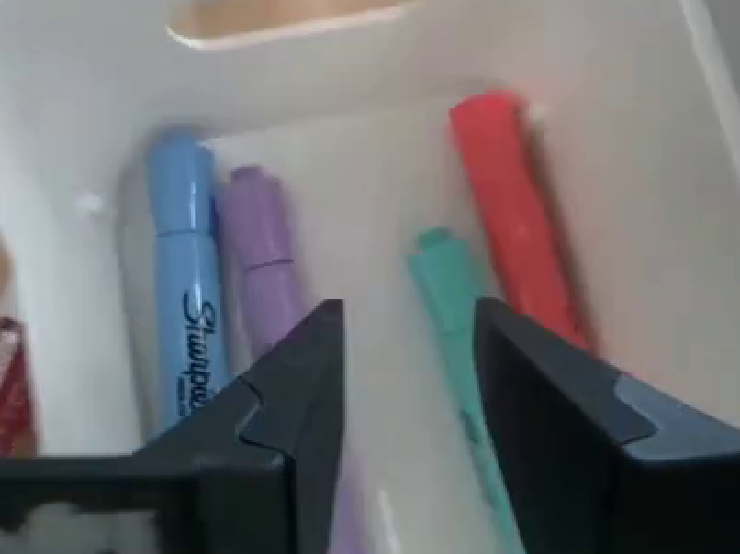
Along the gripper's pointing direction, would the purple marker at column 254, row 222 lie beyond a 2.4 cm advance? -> yes
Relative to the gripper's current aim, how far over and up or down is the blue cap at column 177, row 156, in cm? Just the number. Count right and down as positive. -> -5.9, -1.8
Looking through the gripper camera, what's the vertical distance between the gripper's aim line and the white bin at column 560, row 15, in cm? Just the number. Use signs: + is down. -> -5.3
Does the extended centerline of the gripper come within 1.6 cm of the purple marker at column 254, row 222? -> no
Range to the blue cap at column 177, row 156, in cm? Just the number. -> 15.6
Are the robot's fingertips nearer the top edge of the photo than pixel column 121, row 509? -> yes
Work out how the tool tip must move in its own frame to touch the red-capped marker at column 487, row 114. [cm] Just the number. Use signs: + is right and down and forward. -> 2.3, -2.7, 7.0
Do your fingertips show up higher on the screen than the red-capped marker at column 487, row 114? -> no
